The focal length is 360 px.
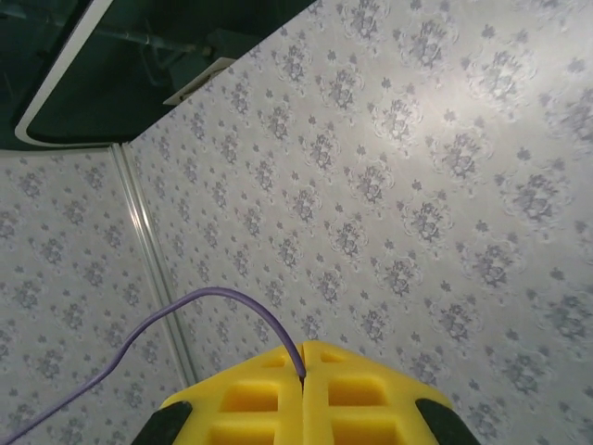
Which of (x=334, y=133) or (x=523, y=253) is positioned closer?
(x=523, y=253)

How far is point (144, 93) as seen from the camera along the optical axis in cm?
357.4

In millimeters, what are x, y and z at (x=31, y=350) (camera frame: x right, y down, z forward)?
(-461, 221, 619)

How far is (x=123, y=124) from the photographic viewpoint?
3.612 meters

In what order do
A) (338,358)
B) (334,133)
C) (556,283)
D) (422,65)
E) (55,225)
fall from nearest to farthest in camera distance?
1. (338,358)
2. (556,283)
3. (422,65)
4. (334,133)
5. (55,225)

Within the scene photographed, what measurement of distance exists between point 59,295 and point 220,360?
33.3 cm

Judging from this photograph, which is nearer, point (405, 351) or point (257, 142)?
point (405, 351)

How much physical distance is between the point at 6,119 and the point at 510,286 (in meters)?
3.733

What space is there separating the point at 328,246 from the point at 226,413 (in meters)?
0.479

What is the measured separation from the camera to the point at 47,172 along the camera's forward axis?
2.286ft

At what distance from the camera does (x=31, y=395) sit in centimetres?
60.6

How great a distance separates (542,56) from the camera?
1.130 feet

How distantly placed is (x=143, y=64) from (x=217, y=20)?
0.929m

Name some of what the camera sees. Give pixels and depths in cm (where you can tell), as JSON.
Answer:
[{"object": "grey patterned wall", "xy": [416, 185], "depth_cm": 44.3}, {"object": "thin purple wire", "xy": [197, 294]}]

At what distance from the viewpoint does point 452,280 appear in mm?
439

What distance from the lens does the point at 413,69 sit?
0.417 metres

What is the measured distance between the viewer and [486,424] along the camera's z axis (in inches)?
17.60

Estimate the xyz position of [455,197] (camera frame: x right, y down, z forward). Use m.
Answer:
(0.183, -0.030, 0.418)
